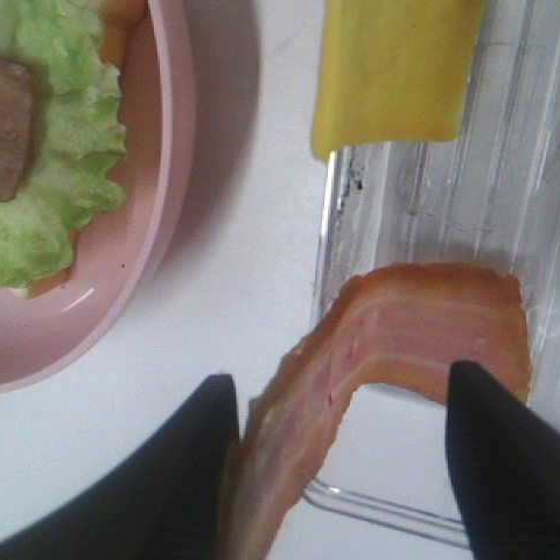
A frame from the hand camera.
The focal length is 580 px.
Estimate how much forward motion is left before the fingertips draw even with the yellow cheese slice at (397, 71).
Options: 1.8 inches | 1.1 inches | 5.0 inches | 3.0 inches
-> 1.8 inches
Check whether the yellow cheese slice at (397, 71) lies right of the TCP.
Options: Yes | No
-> Yes
